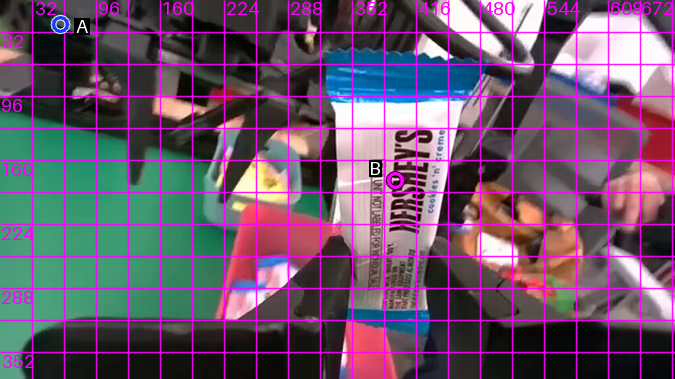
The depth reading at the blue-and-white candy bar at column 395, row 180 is 9.0 centimeters.
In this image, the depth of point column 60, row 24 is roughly 17.6 centimeters.
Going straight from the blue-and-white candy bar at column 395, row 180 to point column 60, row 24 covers 20.0 centimeters.
